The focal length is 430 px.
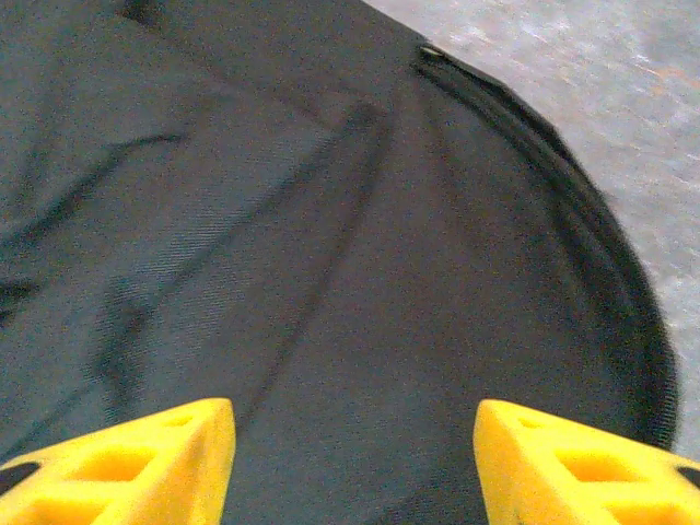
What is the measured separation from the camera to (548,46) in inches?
12.64

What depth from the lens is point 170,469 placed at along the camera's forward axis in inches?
2.53

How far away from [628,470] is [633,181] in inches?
11.08

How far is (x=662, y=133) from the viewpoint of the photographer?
29.6 centimetres

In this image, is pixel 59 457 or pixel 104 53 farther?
pixel 104 53

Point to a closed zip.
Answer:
[525,121]

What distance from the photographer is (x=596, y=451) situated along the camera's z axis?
7.1 centimetres

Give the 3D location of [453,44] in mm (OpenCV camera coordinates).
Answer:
(77, -166, 329)

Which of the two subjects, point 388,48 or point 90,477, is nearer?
point 90,477

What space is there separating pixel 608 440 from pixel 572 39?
0.340 m

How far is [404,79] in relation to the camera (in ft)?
0.755

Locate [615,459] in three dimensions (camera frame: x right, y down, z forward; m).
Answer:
(0.042, 0.033, 0.068)

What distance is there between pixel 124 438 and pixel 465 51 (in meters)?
0.340

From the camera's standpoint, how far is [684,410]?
25.0 cm

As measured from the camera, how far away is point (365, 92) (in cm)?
22.4

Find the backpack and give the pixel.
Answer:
(328, 220)

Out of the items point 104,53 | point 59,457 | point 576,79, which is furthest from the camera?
point 576,79

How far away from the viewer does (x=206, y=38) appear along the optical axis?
0.234m

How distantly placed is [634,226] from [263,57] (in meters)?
0.256
